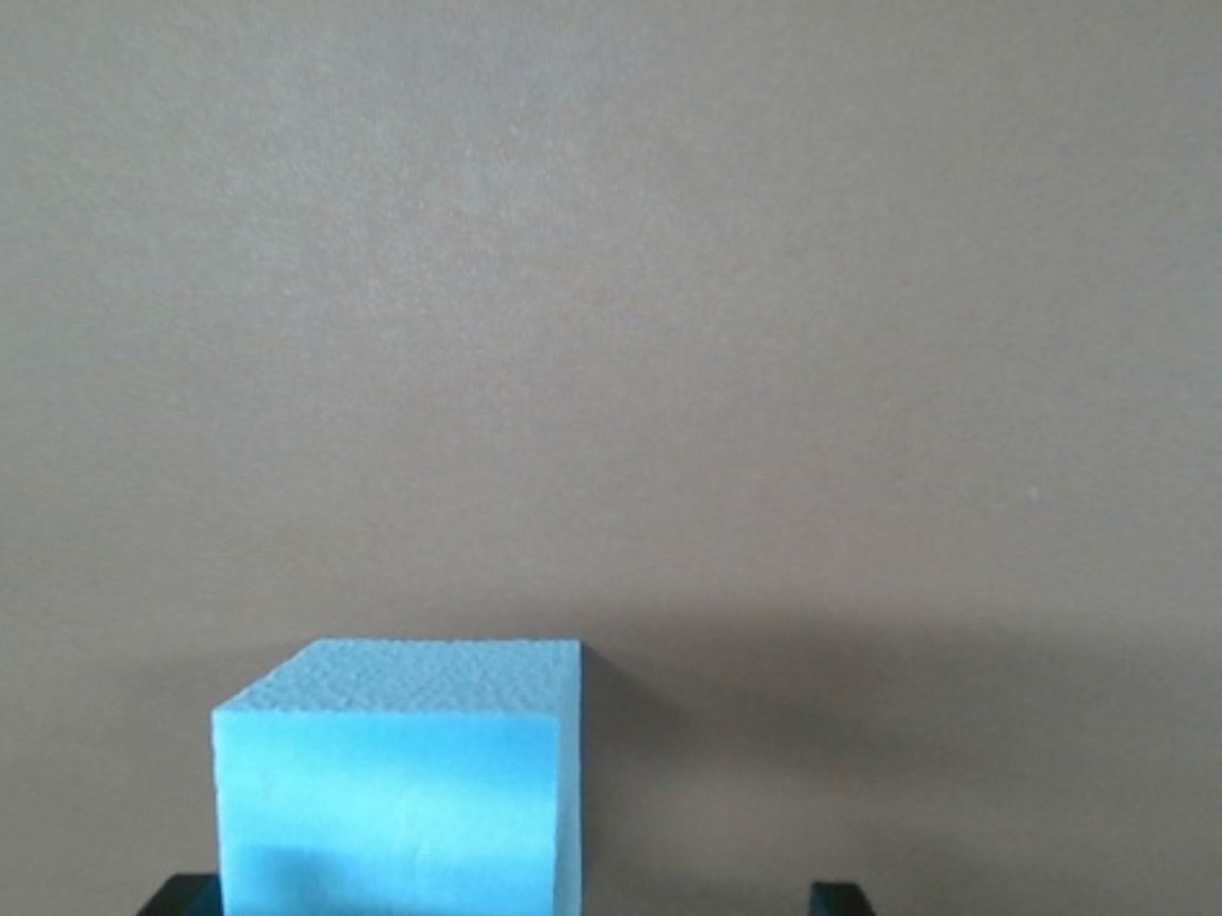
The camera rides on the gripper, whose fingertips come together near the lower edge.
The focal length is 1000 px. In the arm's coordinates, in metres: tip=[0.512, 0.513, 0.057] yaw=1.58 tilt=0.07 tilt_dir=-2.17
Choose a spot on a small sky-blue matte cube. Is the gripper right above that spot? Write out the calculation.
Small sky-blue matte cube: at (405, 858)
Going straight down, the gripper lands at: (525, 901)
Gap right in the picture ≈ -0.018 m
Gap up in the picture ≈ 0.010 m
Picture right, in the arm's axes = (cos(yaw), sin(yaw)) = (cos(1.58), sin(1.58)) = (-0.009, 1.000)
Picture up, in the arm's axes = (-sin(yaw), cos(yaw)) = (-1.000, -0.009)
Move = gap right × picture right + gap up × picture up = -0.018 × (-0.009, 1.000) + 0.010 × (-1.000, -0.009) = (-0.010, -0.018) m
Goal = tip + move = (0.512, 0.513) + (-0.010, -0.018) = (0.502, 0.495) m
Distance to move = √((-0.010)² + (-0.018)²) = 0.021 m
Lined up (within 0.02 m)? 0.021 ≥ 0.02, so no
